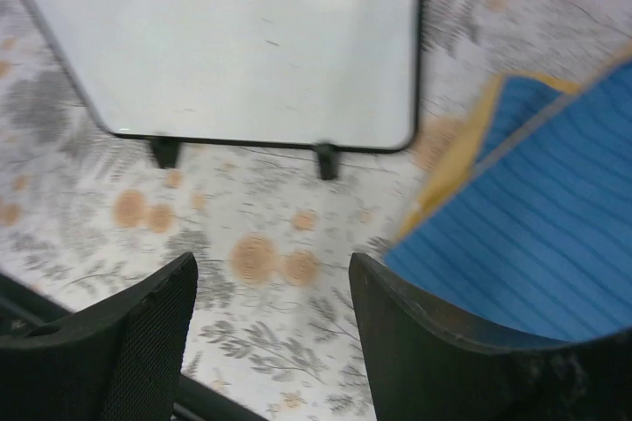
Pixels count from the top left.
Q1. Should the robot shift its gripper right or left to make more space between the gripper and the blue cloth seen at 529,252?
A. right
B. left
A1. B

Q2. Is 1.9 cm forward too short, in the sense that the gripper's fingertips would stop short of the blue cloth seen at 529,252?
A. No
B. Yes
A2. B

